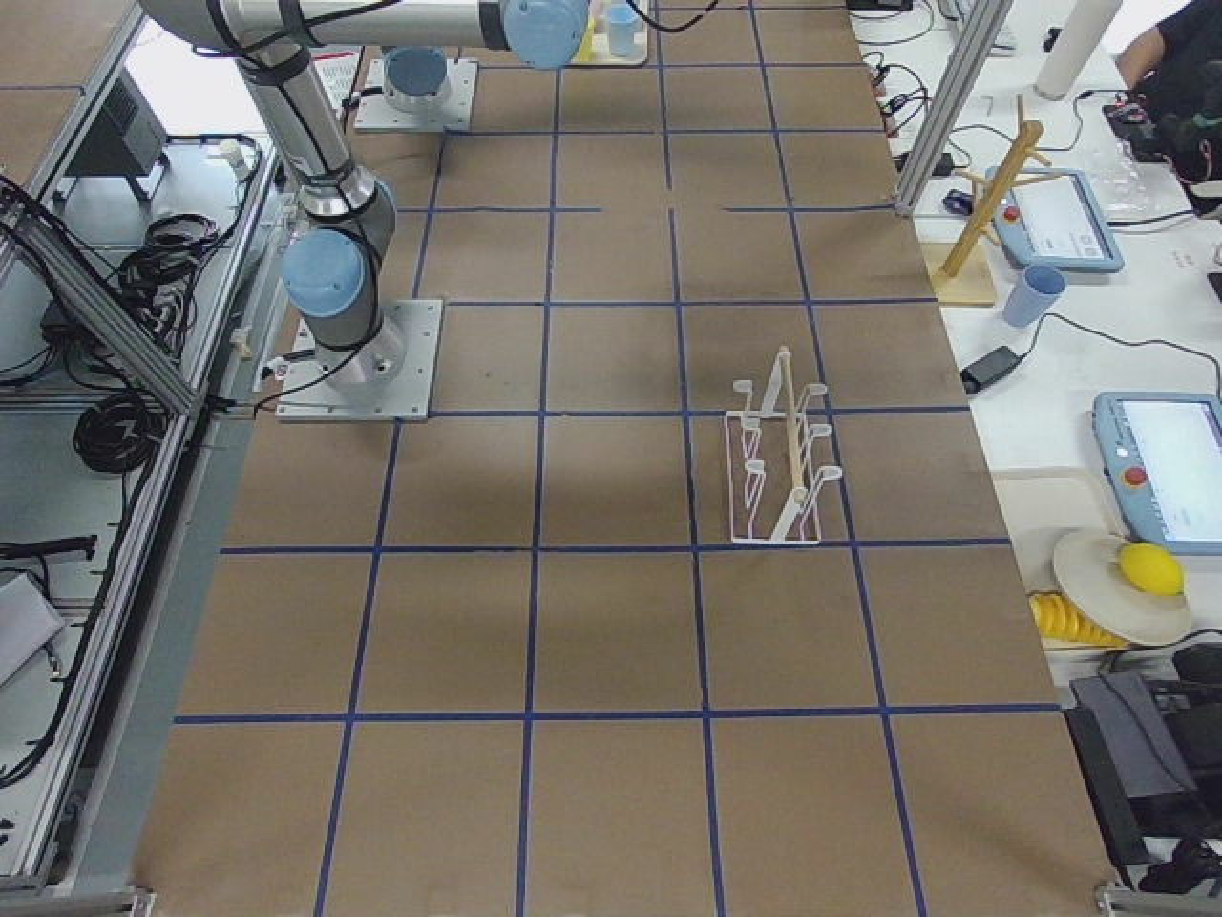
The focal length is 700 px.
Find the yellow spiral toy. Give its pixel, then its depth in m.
(1054, 618), 1.042 m
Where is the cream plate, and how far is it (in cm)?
(1089, 570), 108.8 cm
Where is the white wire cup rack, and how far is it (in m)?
(776, 478), 1.115 m
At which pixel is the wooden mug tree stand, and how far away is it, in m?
(961, 270), 1.407 m
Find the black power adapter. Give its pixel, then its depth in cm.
(1003, 360), 130.4 cm
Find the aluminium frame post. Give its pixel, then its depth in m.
(980, 39), 1.100 m
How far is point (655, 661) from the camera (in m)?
0.982
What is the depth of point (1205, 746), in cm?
88.8
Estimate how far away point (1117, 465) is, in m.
1.174
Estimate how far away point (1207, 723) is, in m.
0.899
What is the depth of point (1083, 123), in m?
1.664
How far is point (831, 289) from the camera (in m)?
1.308
